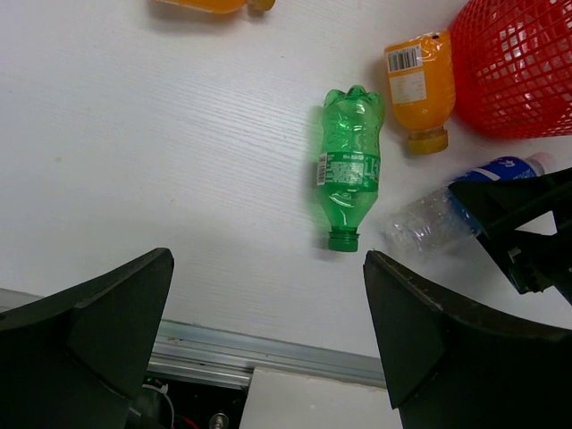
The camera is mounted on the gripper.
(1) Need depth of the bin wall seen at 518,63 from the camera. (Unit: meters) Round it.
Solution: 0.30 m
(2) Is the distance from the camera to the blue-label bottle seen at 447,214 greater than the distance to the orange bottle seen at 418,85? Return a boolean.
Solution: true
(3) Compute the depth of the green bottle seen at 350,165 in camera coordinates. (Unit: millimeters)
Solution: 322 mm
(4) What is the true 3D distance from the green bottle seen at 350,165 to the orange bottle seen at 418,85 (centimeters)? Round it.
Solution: 11 cm
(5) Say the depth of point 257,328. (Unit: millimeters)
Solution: 365 mm
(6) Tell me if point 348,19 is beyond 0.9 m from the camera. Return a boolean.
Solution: false
